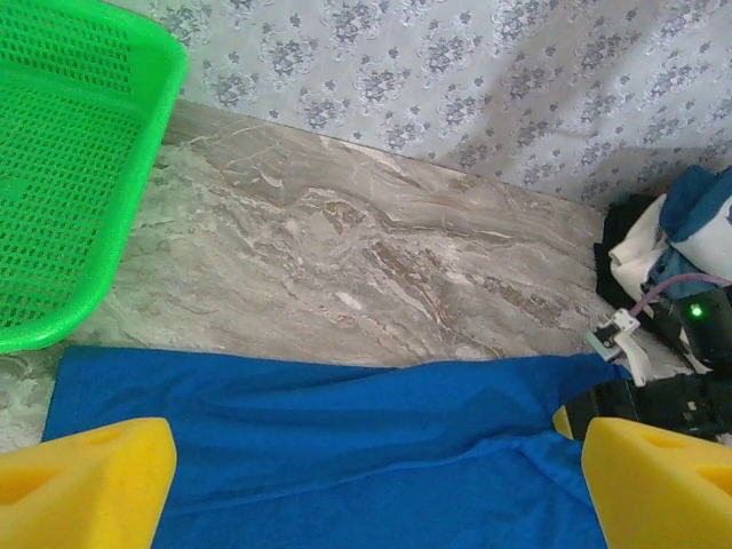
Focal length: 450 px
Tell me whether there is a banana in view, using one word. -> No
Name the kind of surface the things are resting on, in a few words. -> A grey-brown marble-patterned surface
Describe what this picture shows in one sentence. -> A bright green plastic basket, a spread-out blue cloth and a bundle of folded fabrics lie on a marbled surface beside a floral-patterned backdrop, with yellow gripper fingers and a black device with a green light in the foreground.
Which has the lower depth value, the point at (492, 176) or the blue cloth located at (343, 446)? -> blue cloth located at (343, 446)
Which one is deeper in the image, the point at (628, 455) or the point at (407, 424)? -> point at (407, 424)
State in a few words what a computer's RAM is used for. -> Temporarily storing data in use
